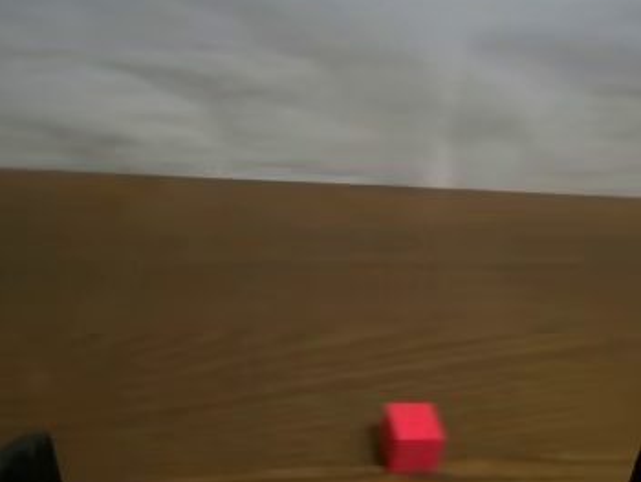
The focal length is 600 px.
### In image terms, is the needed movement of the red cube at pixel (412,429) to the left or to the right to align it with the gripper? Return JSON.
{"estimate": "left"}

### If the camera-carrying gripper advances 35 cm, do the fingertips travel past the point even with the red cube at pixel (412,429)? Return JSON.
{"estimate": true}

